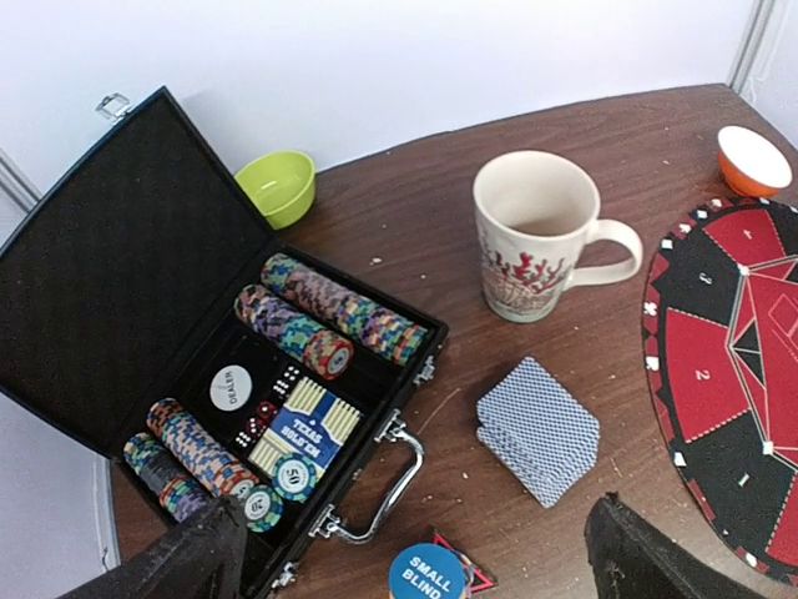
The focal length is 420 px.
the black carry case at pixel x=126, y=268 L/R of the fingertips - Left
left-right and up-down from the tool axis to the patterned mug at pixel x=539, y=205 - Right 4.1 inches and up 1.0 inches
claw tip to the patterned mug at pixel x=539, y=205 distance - 12.0 inches
